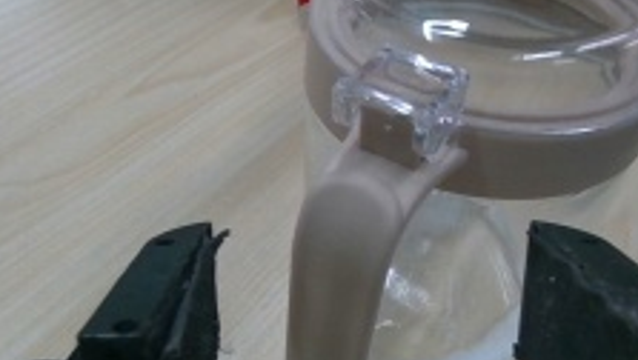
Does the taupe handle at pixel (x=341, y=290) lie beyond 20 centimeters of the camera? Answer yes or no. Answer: no
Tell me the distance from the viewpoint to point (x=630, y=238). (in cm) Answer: 22.0 centimeters
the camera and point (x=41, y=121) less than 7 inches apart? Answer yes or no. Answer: no
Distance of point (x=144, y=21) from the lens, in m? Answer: 0.316 meters
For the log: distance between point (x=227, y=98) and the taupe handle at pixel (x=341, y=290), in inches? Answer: 6.9 inches
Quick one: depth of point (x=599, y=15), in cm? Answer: 14.8 centimeters
